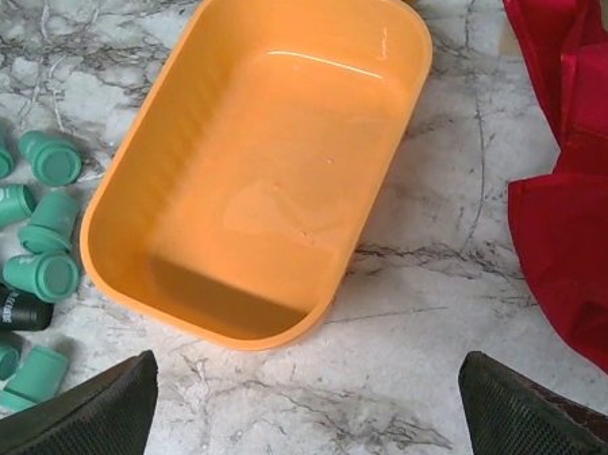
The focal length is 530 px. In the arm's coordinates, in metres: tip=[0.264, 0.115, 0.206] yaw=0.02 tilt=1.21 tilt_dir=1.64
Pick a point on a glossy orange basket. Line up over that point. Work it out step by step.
Glossy orange basket: pixel (227, 212)
Spot straight below the gripper: (352, 434)
Gap right in the picture: about -0.085 m
Gap up in the picture: about 0.155 m
Picture right, in the arm's axes = (cos(yaw), sin(yaw)) = (cos(0.02), sin(0.02)) = (1.000, 0.020)
Picture up, in the arm's axes = (-sin(yaw), cos(yaw)) = (-0.020, 1.000)
Move = gap right * picture right + gap up * picture up = -0.085 * (1.000, 0.020) + 0.155 * (-0.020, 1.000) = (-0.088, 0.153) m
Target = tip + move = (0.264, 0.115) + (-0.088, 0.153) = (0.176, 0.268) m
Length of the move = sqrt((-0.088)^2 + 0.153^2) = 0.177 m
Lined up before the move (within 0.02 m)? 0.177 >= 0.02, so no
